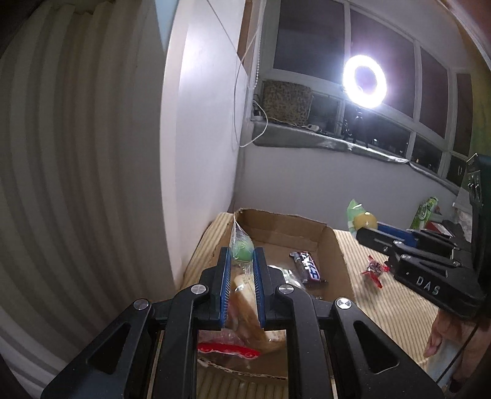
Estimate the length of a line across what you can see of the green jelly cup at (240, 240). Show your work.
Physical size ≈ 1.6 cm
Edge pixels: (230, 239), (253, 243)
Apparent size = √((253 - 230)² + (243 - 239)²) = 23 px
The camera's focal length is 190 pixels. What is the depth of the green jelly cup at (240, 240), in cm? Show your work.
Depth = focal length · physical size / apparent size = 190 · 1.6 / 23 = 13.2 cm
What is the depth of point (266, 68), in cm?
114.0
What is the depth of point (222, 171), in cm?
47.1
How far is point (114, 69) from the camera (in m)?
0.101
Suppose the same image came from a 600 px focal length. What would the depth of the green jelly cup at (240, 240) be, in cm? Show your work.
Depth = focal length · physical size / apparent size = 600 · 1.6 / 23 = 41.7 cm
